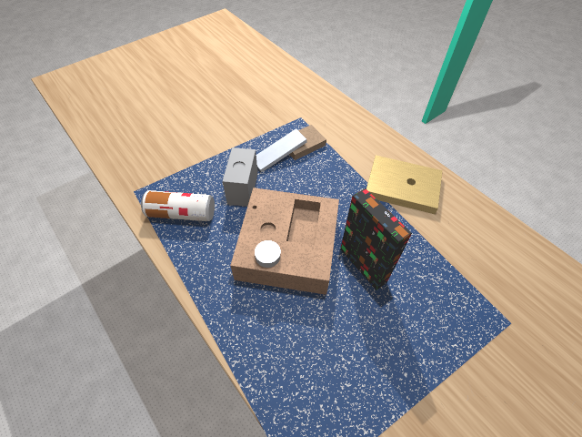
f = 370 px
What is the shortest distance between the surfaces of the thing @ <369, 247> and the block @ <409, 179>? 0.121 metres
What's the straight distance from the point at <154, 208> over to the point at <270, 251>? 0.259 metres
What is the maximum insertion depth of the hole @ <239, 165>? 0.004 metres
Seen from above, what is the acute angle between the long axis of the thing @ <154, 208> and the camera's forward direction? 86 deg
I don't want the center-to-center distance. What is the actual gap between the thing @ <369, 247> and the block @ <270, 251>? 0.015 metres
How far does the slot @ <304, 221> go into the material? 0.029 metres
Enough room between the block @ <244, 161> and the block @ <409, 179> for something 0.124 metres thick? yes
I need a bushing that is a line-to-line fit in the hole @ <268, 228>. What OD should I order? 0.028 metres
